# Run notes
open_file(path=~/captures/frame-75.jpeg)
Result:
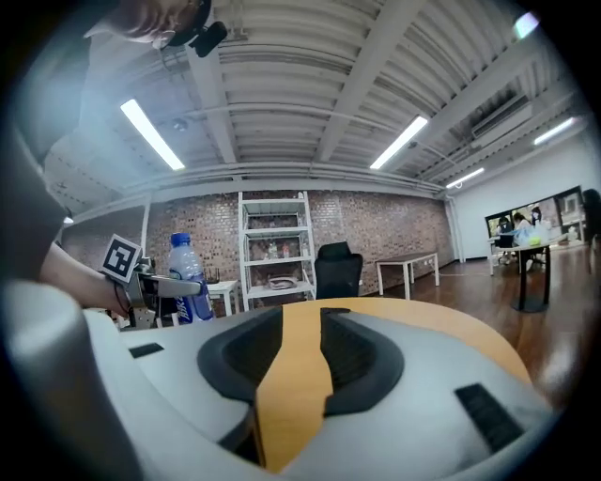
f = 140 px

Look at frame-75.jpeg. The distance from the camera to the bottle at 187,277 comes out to 0.22 m.
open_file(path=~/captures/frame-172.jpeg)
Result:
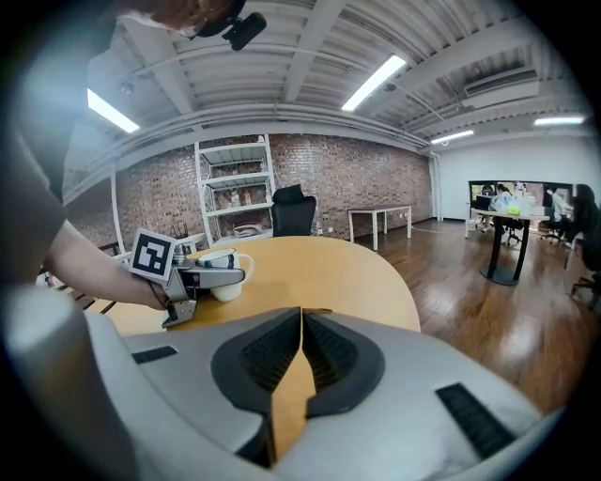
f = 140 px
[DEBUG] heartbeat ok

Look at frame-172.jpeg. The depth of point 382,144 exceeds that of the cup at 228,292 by 2.78 m.
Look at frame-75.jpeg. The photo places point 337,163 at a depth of 2.92 m.
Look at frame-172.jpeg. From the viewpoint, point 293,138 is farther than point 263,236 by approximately 0.46 m.
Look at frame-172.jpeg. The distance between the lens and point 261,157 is 2.17 m.
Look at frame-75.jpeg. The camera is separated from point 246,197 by 2.62 m.
